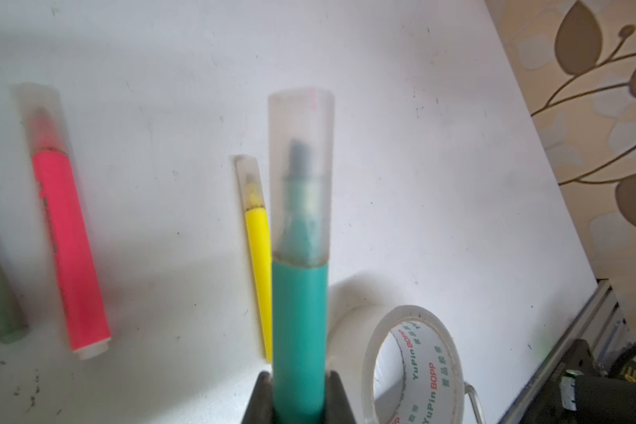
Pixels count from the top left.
If the pink marker located at (58, 193) should be pushed away from the yellow marker located at (253, 201), do the fingers go on its left or right side in the camera image?
A) left
B) right

B

Which side of the yellow marker located at (253, 201) is the midpoint between the pink marker located at (58, 193) and the yellow marker located at (253, 201), right or left?
A) right
B) left

B

